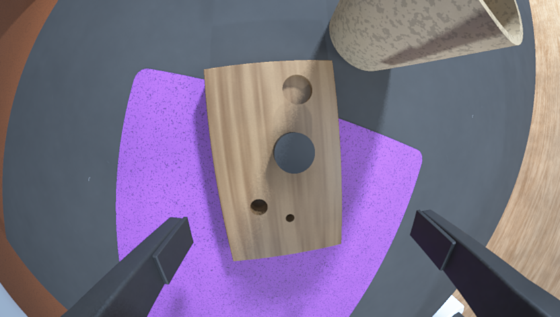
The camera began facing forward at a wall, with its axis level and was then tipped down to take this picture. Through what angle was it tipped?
around 78°
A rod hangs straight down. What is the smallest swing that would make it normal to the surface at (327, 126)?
around 0°
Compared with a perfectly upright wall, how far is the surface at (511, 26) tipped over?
around 1°
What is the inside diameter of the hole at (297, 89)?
around 0.02 meters
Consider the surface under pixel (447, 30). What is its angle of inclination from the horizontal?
around 88°
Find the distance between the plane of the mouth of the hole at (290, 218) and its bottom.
around 0.01 meters
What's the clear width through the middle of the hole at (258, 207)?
around 0.01 meters
